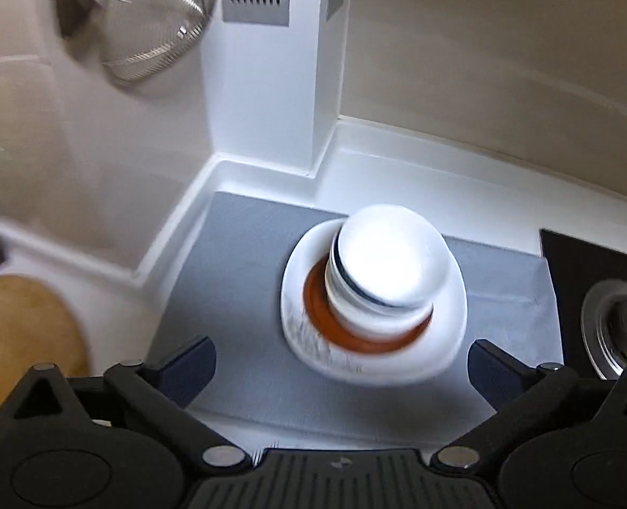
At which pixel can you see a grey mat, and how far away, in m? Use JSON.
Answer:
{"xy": [240, 264], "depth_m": 0.493}

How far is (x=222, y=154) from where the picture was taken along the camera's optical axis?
21.49 inches

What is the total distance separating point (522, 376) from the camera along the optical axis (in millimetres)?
100

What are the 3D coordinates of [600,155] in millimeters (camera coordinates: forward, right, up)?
(510, 459, 160)

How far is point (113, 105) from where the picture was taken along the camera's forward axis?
1.011ft

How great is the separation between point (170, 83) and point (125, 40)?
0.393ft

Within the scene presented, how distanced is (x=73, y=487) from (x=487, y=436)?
75 mm

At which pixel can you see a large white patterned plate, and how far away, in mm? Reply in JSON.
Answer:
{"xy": [296, 312], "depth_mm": 435}

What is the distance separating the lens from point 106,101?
29.7 cm

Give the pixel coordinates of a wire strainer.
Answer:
(160,2)

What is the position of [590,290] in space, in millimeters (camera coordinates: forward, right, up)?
(480, 401, -55)

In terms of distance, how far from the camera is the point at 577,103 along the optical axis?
46.3cm

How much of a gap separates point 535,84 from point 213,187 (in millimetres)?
484

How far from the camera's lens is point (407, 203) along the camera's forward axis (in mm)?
572

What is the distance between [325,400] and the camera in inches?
15.65

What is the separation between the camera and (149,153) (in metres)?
0.391

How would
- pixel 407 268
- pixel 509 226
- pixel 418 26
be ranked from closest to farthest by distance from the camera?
pixel 407 268
pixel 418 26
pixel 509 226

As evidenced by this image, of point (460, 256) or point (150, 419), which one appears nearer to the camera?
point (150, 419)

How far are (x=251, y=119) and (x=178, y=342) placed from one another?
289 mm

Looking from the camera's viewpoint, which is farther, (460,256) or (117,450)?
(460,256)
